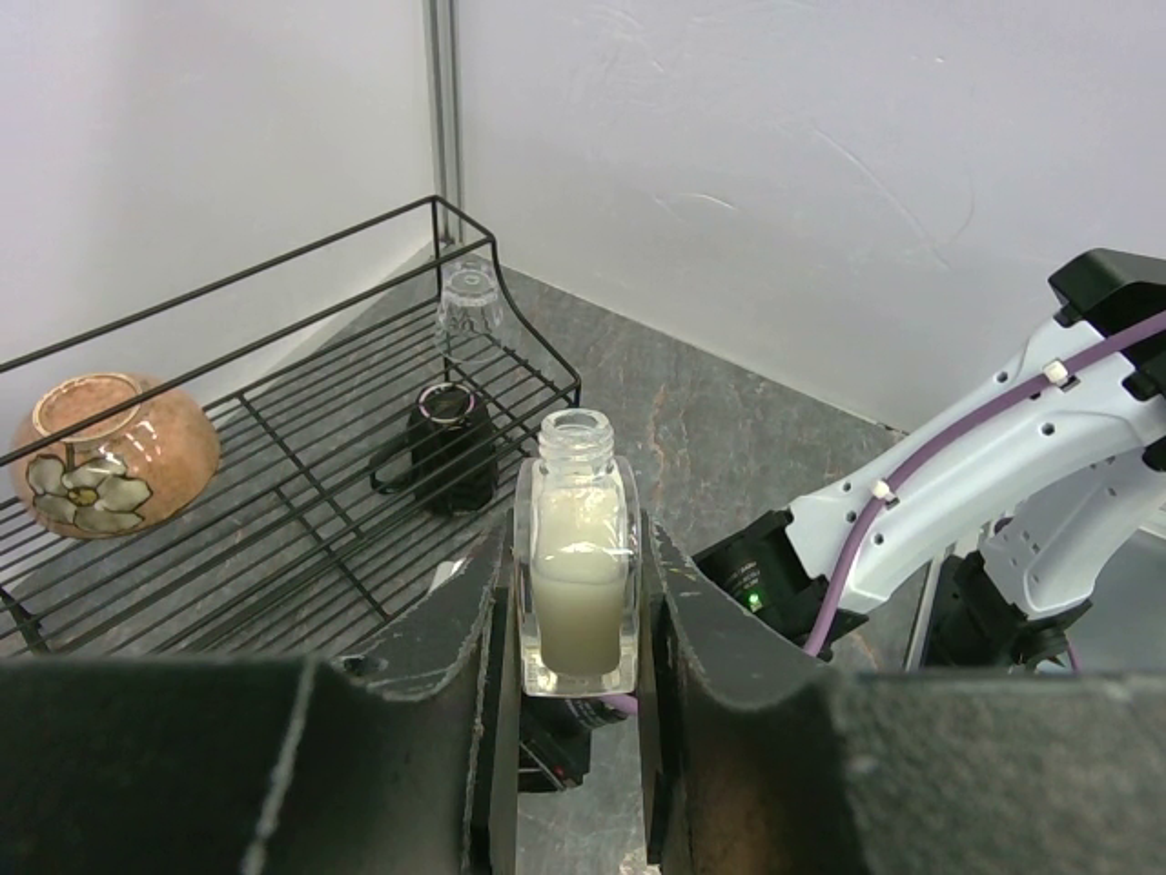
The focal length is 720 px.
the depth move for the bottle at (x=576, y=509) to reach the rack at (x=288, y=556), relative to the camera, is farther
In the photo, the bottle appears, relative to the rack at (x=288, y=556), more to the right.
